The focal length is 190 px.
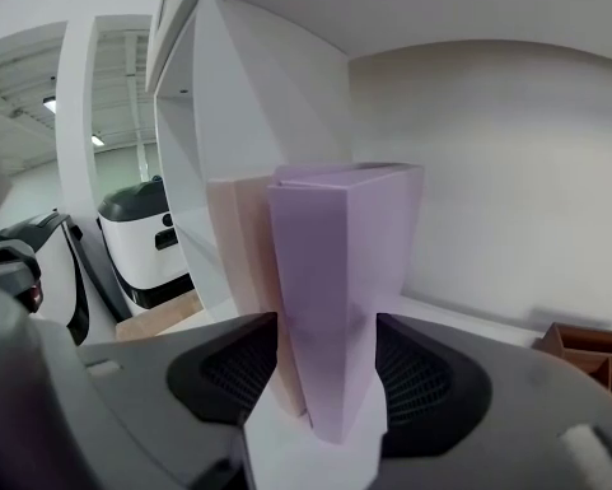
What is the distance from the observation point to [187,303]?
61.4cm

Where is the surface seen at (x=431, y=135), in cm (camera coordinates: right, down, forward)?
(19.9, -17.2, 23.7)

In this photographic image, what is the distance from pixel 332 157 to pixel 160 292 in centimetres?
86.2

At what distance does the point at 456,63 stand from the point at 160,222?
97.9 centimetres

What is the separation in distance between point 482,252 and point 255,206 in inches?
13.81

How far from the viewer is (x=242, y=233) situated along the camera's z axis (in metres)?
0.12

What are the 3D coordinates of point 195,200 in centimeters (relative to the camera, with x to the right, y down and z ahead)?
(-23.3, -8.7, 37.3)

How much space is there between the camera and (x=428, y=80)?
0.20 m

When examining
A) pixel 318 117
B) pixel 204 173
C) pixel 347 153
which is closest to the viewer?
pixel 204 173

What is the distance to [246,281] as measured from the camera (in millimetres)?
137

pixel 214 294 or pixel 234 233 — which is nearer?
pixel 234 233

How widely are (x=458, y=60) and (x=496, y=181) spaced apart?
195 mm

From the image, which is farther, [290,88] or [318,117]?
[318,117]

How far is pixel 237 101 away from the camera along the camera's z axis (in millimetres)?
138

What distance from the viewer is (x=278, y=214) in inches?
3.07

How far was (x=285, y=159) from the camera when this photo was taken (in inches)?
7.61

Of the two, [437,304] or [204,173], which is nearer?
[204,173]

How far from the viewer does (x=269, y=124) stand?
16.6cm

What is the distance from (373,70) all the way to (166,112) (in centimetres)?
39.4

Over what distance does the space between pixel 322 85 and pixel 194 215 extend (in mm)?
302

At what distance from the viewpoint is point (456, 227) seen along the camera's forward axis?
26.6 centimetres

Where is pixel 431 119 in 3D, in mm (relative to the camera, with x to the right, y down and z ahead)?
(197, -197, 226)

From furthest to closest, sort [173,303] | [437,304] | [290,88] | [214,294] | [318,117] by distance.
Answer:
1. [173,303]
2. [214,294]
3. [437,304]
4. [318,117]
5. [290,88]
